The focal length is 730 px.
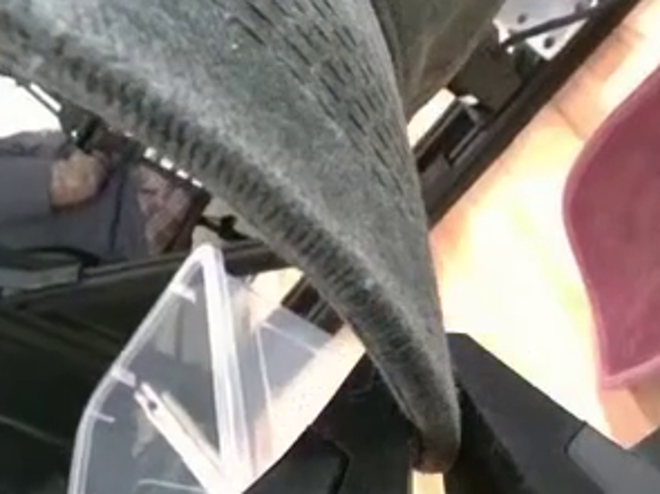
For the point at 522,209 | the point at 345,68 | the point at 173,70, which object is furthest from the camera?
the point at 522,209

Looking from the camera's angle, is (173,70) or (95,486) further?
(95,486)

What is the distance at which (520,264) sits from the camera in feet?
1.503

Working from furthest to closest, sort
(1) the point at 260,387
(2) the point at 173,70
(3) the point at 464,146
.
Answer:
(3) the point at 464,146 → (1) the point at 260,387 → (2) the point at 173,70

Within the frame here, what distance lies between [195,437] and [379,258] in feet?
1.629

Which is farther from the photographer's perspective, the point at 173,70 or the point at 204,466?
the point at 204,466

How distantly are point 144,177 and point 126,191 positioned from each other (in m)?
0.062

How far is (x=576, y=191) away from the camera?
0.385m

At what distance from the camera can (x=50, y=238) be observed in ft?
6.642

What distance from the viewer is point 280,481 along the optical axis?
6.3cm

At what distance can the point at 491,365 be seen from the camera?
0.300ft

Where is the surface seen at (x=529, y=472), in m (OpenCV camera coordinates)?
(0.018, 0.021, 0.065)

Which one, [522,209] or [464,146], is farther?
[464,146]

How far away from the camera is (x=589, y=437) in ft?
0.234

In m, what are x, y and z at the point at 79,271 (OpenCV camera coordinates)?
(-0.186, 0.018, 0.553)

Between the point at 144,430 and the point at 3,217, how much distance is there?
1.660m

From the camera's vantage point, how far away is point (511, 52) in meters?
0.498

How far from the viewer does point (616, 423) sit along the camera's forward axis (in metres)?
0.347

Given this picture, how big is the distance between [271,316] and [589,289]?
212 mm

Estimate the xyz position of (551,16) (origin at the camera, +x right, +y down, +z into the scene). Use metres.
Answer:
(0.149, -0.155, 0.481)

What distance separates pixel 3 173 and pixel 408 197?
2093mm

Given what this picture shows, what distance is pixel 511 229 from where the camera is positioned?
480 millimetres

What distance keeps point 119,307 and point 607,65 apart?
1.283 ft
